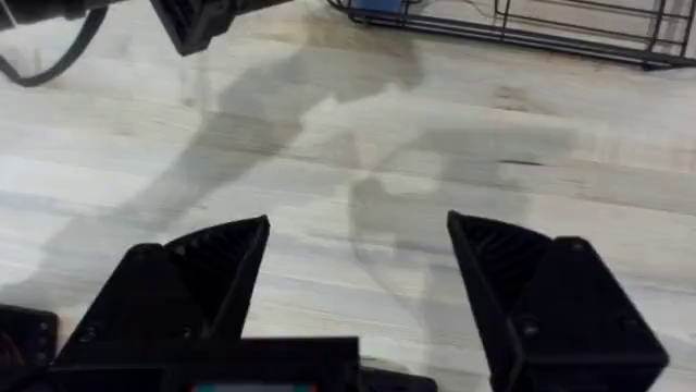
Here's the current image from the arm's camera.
estimated 3D distance, the spot at (483, 353) to the spot at (350, 94) - 35.3 centimetres
estimated 3D distance, the spot at (587, 228) to the spot at (560, 125) - 12.4 centimetres
estimated 3D distance, the spot at (492, 17) to the spot at (19, 219) - 64.3 centimetres
the spot at (19, 219) or the spot at (188, 38) in front - the spot at (188, 38)
depth of the spot at (560, 125) - 45.7 centimetres
sensor-to-spot at (587, 228) distance - 46.4 centimetres
depth to the spot at (483, 353) - 48.6 centimetres
